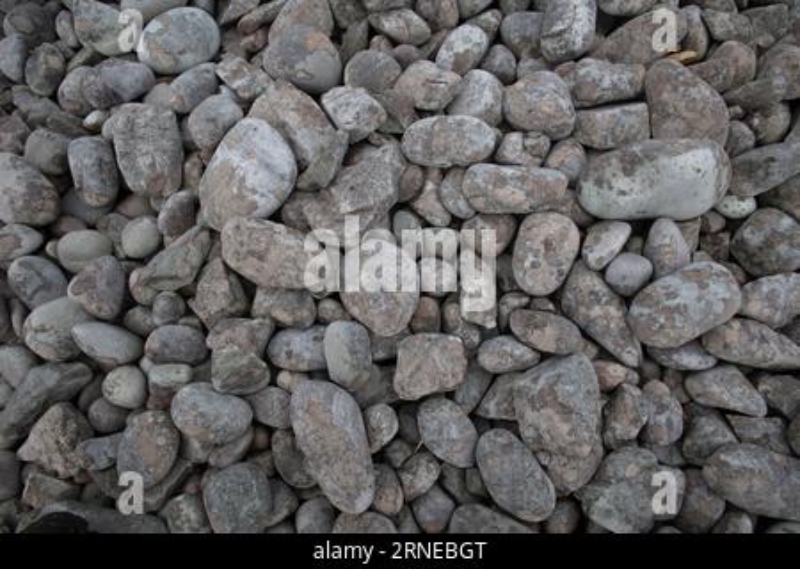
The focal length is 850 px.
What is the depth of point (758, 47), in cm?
155.2
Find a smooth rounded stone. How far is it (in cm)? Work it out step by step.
Position in the image: (655, 180)
Endpoints: (578, 191), (729, 171)
Apparent size = √((729 - 578)² + (191 - 171)²) = 152 px
Real size ≈ 24.5 cm
Distance from the camera = focal length × real size / apparent size = 850 × 24.5 / 152 = 137.0 cm
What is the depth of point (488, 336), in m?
1.39
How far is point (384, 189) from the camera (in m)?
1.38
